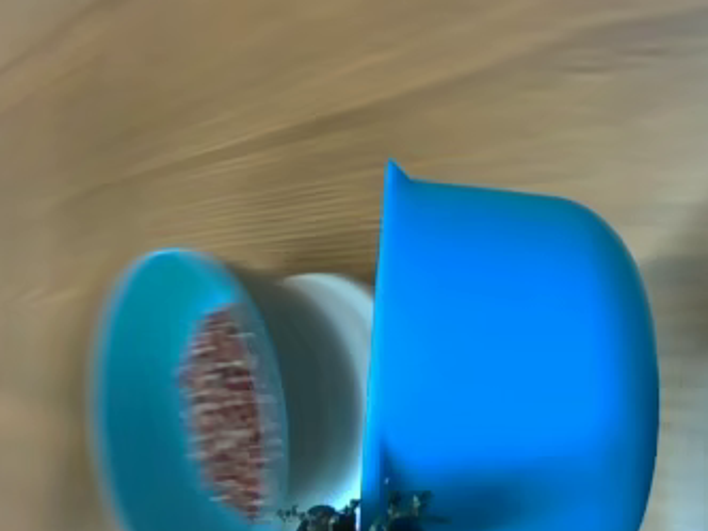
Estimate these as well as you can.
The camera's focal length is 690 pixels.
(1) How far from the camera would you say the spot at pixel (x=632, y=338) is? Tell me briefly.
Solution: About 107 mm.
(2) Need to know the nearer one: the spot at pixel (x=495, y=378) or the spot at pixel (x=184, y=320). Tell me briefly.
Solution: Looks like the spot at pixel (x=495, y=378).
(3) Please verify whether the lens is less than 59 mm from the spot at pixel (x=617, y=506). (yes/no)
Solution: no
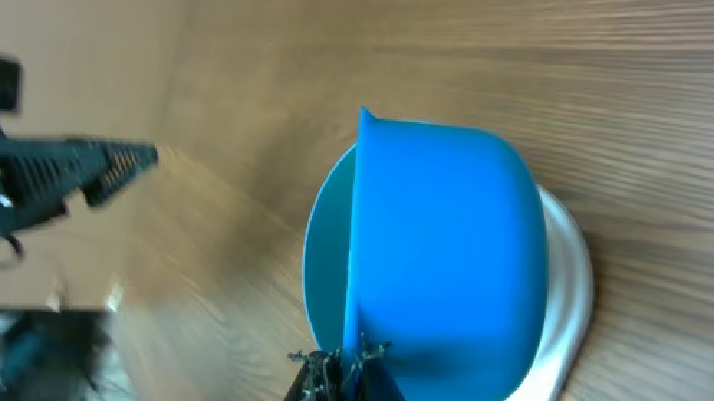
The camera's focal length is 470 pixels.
(4) How far from the camera would you say the spot at pixel (x=637, y=61) is? Tell me briefly.
Solution: About 288 mm.
(5) Need to know the nearer one: the spot at pixel (x=601, y=43) or the spot at pixel (x=509, y=207). Tell me briefly.
Solution: Looks like the spot at pixel (x=509, y=207).
(6) Please verify whether the lens is less than 100 mm from the spot at pixel (x=648, y=186). (yes/no)
Solution: no
